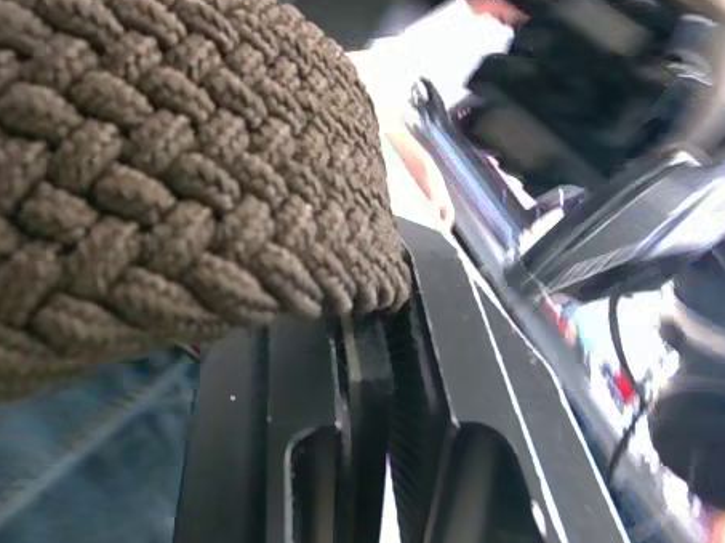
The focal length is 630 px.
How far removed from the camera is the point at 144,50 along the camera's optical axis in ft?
0.179

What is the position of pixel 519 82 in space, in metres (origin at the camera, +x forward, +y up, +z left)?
(0.168, 0.050, -0.041)

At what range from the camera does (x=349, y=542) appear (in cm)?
6.8

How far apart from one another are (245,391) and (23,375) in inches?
0.84

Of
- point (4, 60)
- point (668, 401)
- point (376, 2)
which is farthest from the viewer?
point (668, 401)

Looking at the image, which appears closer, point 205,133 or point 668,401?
point 205,133

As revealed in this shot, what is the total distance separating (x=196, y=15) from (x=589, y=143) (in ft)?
0.419

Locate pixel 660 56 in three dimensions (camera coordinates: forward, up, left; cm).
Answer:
(14.8, 5.0, -6.9)

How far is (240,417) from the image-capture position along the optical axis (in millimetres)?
62

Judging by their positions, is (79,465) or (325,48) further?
(79,465)

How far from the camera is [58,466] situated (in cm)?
12.6

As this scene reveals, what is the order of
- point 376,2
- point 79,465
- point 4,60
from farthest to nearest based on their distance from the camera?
point 376,2, point 79,465, point 4,60

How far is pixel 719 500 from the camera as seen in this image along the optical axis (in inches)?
12.04

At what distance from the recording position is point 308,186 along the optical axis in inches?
2.37

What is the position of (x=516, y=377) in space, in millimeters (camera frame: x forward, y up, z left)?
(66, -11, -15)

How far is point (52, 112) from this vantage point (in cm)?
5.1

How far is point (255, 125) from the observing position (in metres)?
0.059

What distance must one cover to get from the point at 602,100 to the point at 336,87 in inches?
4.30

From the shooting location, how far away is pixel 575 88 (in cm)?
15.8

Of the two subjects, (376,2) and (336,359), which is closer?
(336,359)

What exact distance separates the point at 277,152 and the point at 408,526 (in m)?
0.042

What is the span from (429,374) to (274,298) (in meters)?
0.018
